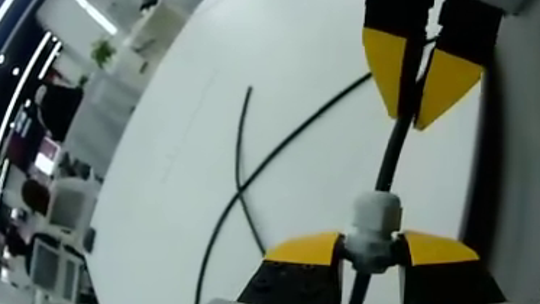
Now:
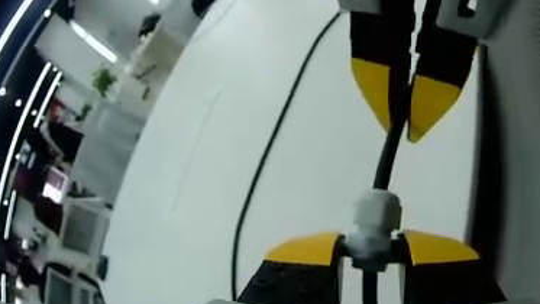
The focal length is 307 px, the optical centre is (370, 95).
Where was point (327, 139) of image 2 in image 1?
[325, 124]
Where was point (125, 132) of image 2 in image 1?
[120, 104]
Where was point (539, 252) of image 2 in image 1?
[533, 254]
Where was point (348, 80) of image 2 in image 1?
[350, 65]
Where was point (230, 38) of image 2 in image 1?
[233, 16]
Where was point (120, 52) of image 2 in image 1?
[121, 25]
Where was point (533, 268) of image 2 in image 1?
[526, 270]
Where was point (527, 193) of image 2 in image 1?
[526, 193]
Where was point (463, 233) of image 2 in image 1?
[457, 232]
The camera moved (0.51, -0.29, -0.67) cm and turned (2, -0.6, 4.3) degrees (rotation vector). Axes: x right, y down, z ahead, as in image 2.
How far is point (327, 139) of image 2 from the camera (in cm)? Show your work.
Same point in image 1: (325, 124)
Lens distortion: small
Corrected for the turn = (325, 124) rotated by (-2, 0.6, -4.3) degrees = (331, 138)
Disparity in x = 331 − 327 = 4 px, too small to triangulate
Depth ≈ 37.3 cm
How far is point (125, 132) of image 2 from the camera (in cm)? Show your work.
Same point in image 1: (120, 104)
Lens distortion: too large to triangulate
Depth ≈ 111.9 cm
